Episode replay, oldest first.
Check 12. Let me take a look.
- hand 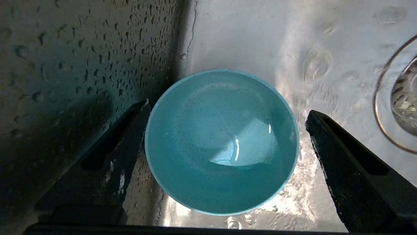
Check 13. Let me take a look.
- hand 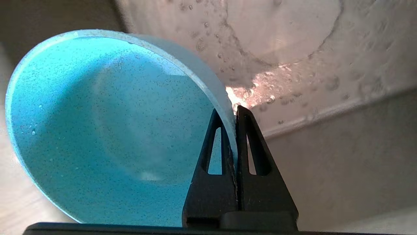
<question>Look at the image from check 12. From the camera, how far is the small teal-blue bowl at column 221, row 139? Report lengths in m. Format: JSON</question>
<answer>{"estimate_m": 0.199}</answer>
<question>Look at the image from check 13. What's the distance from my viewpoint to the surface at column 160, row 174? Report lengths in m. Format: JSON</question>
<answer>{"estimate_m": 0.190}</answer>
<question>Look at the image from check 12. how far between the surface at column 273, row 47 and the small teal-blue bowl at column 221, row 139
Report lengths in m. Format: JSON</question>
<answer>{"estimate_m": 0.097}</answer>
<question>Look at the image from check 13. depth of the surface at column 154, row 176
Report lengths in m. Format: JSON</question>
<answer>{"estimate_m": 0.189}</answer>
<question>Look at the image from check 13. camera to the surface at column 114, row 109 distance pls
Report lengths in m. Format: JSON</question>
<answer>{"estimate_m": 0.184}</answer>
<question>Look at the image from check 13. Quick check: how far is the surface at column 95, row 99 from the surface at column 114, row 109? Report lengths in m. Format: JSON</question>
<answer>{"estimate_m": 0.017}</answer>
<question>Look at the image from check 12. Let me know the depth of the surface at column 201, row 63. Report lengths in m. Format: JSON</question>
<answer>{"estimate_m": 0.197}</answer>
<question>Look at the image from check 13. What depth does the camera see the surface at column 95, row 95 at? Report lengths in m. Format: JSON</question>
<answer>{"estimate_m": 0.176}</answer>
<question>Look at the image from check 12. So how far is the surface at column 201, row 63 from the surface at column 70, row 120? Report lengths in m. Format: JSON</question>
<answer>{"estimate_m": 0.132}</answer>
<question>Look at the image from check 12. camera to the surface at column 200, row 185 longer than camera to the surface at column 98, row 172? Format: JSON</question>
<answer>{"estimate": true}</answer>
